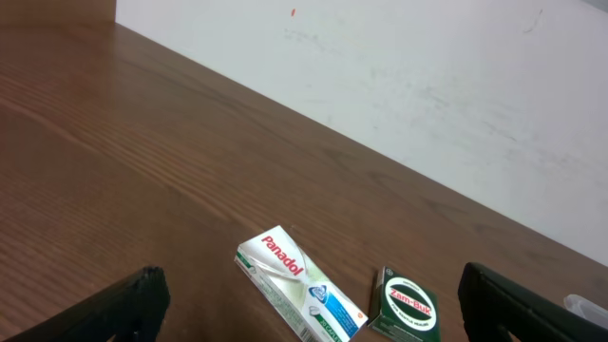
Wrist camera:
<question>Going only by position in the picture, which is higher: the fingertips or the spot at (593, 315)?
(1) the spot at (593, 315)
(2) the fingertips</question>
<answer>2</answer>
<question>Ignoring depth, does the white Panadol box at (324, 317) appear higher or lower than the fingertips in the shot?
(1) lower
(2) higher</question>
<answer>1</answer>
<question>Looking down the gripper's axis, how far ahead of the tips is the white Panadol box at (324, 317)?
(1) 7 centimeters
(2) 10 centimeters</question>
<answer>2</answer>
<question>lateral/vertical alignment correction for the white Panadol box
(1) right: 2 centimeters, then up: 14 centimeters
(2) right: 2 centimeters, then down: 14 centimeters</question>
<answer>2</answer>
